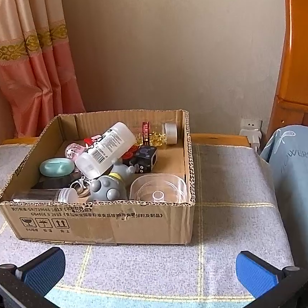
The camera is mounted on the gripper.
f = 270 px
the white labelled bottle near (105, 148) maximum length	0.10 m
width of the white labelled bottle near (105, 148) in scene	0.04 m
depth at the open cardboard box near (103, 223)	0.31 m
larger camera distance the teal oval case near (56, 166) or the wall socket near (251, 126)	The wall socket
front-most of the grey round toy near (107, 188), the black cube near (145, 156)	The grey round toy
